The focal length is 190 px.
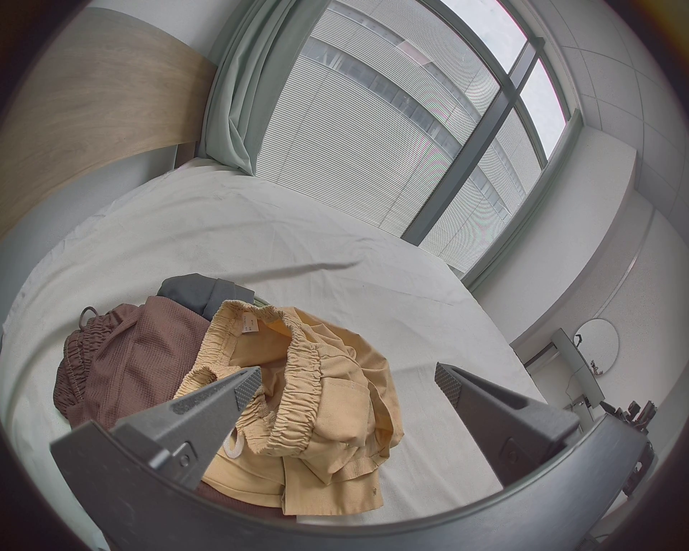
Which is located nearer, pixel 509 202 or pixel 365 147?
pixel 365 147

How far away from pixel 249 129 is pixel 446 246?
5.689 ft

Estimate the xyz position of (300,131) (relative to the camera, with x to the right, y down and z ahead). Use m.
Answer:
(-0.239, -0.785, 0.840)

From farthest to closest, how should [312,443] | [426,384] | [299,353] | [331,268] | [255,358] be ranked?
[331,268]
[426,384]
[255,358]
[299,353]
[312,443]

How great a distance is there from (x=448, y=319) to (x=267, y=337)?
0.708 metres

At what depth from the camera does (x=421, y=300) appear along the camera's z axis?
69.5cm

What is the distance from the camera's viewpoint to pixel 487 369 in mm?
544

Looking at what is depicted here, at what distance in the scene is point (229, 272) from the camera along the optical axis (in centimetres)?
33.3

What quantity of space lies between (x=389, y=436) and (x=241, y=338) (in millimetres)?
234

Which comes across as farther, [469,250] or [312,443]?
[469,250]

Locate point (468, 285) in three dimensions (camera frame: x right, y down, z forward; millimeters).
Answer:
(1388, 106, 1834)

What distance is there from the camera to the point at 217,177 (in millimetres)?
633

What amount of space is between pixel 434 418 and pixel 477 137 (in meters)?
1.742

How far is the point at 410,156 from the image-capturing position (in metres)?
1.097

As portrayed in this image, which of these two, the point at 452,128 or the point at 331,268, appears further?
the point at 452,128

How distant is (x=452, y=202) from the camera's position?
51.49 inches

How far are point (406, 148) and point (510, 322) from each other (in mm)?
1919

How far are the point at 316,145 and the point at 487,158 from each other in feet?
4.402

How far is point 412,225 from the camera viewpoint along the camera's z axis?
147.6 cm

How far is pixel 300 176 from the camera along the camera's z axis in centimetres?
100.5

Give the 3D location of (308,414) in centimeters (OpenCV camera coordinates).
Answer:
(-2.6, 10.0, 11.4)

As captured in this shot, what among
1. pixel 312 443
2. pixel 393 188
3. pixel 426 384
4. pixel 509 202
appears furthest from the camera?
pixel 509 202

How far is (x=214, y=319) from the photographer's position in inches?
7.97
